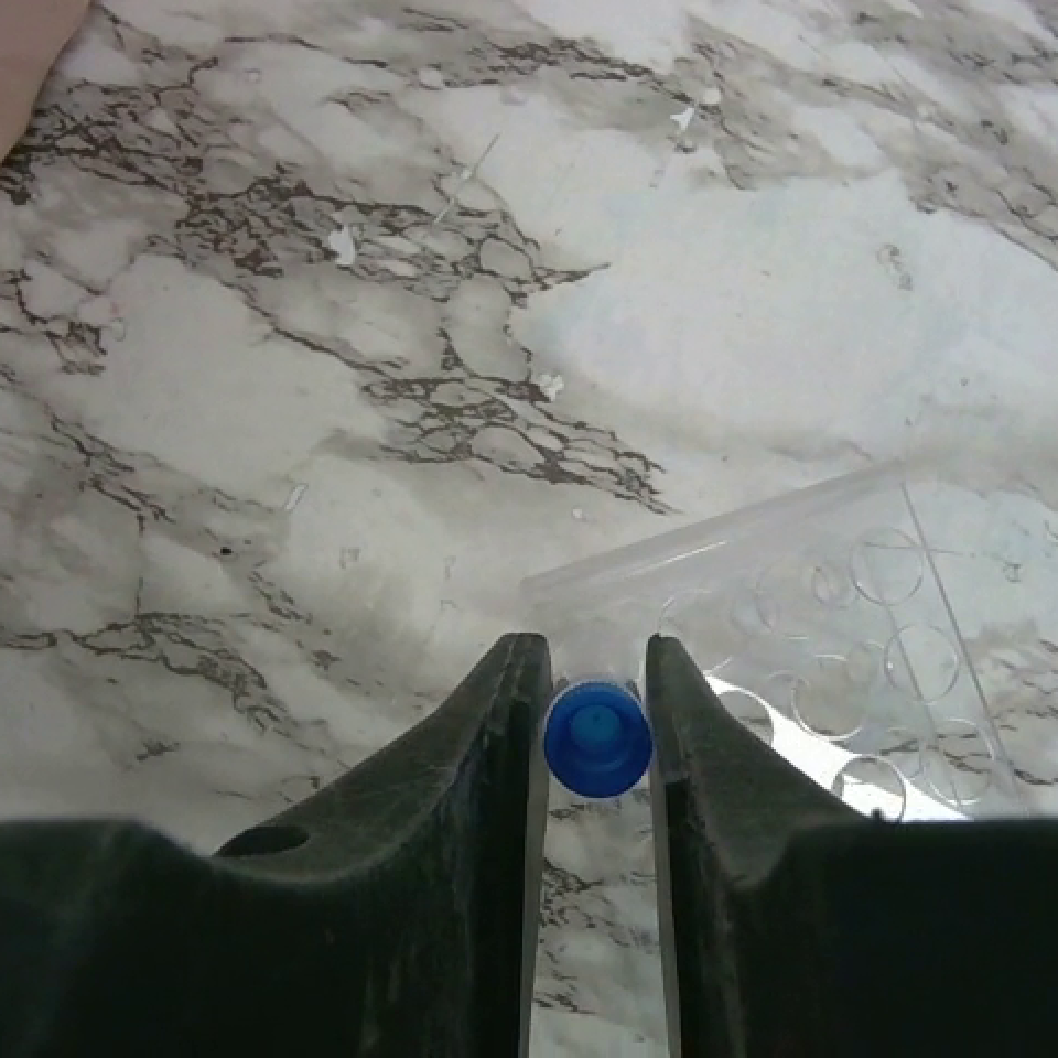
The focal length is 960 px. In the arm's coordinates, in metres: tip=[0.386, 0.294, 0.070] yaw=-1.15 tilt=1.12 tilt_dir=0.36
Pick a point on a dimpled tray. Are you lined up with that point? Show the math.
Dimpled tray: pixel (836, 631)
Going straight down, the gripper lands at: (572, 686)
Offset right in the image ~ 0.057 m
Offset up in the image ~ 0.013 m
Image right, in the arm's axes = (cos(yaw), sin(yaw)) = (cos(-1.15), sin(-1.15)) = (0.408, -0.913)
Image up, in the arm's axes = (-sin(yaw), cos(yaw)) = (0.913, 0.408)
Move = offset right * image right + offset up * image up = 0.057 * (0.408, -0.913) + 0.013 * (0.913, 0.408) = (0.035, -0.047) m
Target = tip + move = (0.386, 0.294) + (0.035, -0.047) = (0.421, 0.247) m
Length of the move = sqrt(0.035**2 + (-0.047)**2) = 0.059 m
Lined up (within 0.02 m)? 0.059 >= 0.02, so no
